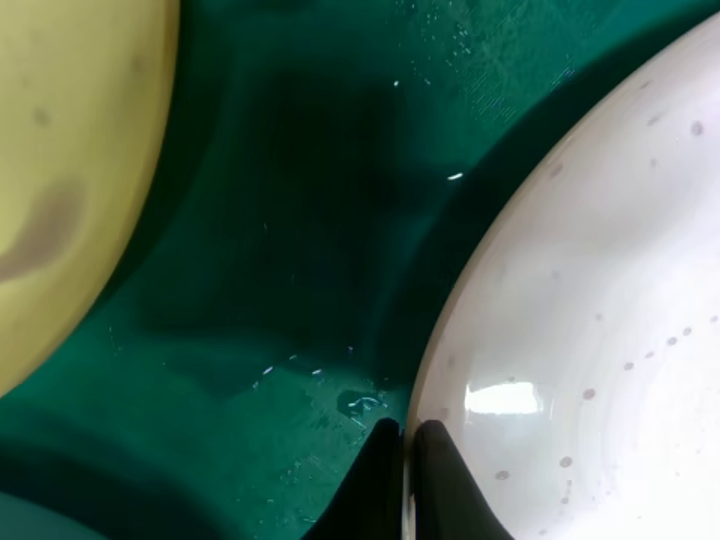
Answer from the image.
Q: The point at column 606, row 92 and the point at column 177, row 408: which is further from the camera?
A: point at column 177, row 408
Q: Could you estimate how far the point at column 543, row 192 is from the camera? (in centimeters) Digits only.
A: 9.1
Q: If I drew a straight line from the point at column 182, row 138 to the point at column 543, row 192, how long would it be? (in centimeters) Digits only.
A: 6.8
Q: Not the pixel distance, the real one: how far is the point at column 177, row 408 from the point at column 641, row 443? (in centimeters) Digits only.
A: 10.7
